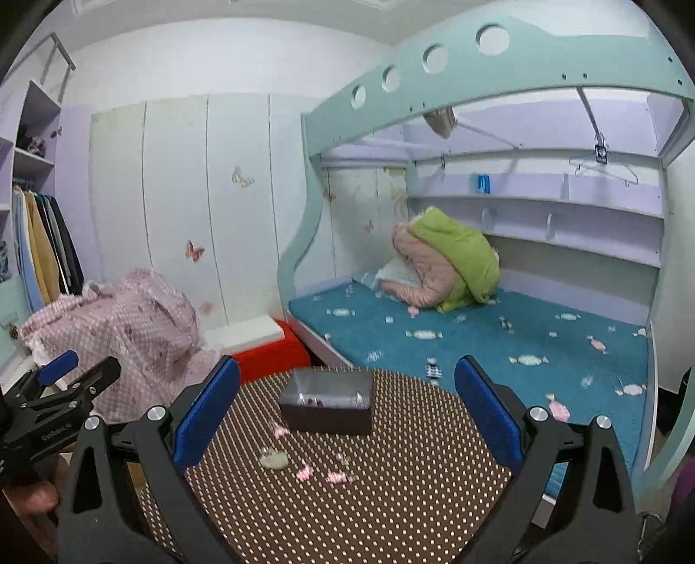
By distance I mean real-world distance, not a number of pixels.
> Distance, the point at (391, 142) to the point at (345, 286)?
about 102 cm
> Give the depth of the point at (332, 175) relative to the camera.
about 173 cm
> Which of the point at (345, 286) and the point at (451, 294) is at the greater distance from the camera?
the point at (345, 286)
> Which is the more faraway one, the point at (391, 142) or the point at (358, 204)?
the point at (358, 204)
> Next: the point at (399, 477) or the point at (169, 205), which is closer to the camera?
the point at (399, 477)
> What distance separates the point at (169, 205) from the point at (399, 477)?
about 159 cm
